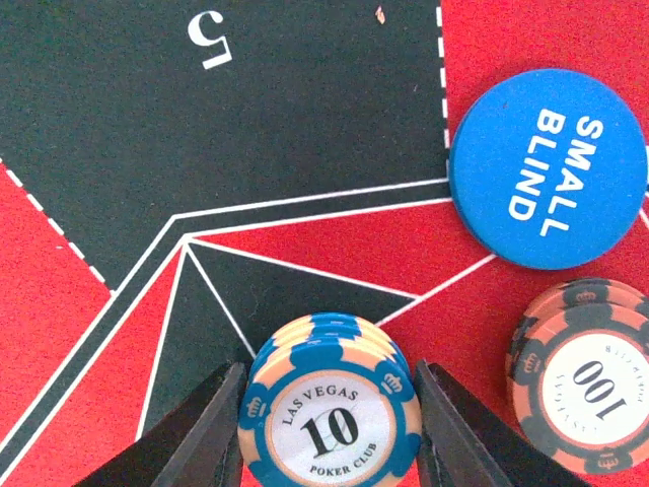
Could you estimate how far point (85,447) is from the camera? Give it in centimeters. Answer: 9.7 cm from the camera.
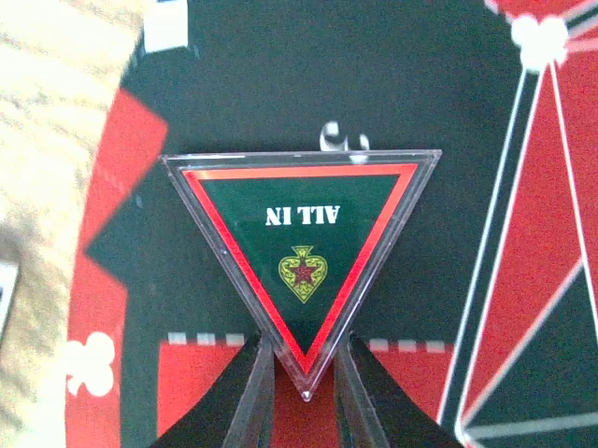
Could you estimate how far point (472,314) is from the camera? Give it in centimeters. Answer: 9.8 cm from the camera.
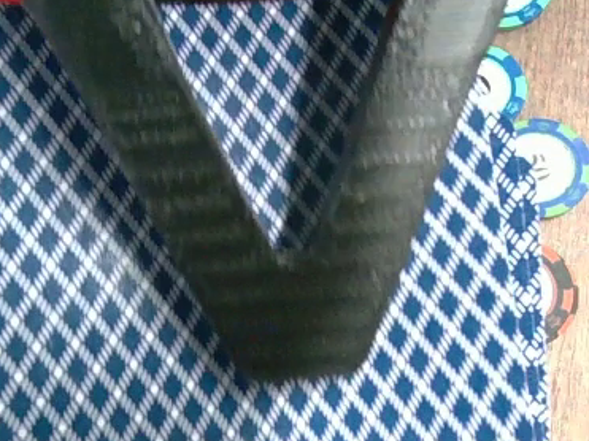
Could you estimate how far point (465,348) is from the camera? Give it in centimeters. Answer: 7.0 cm from the camera.
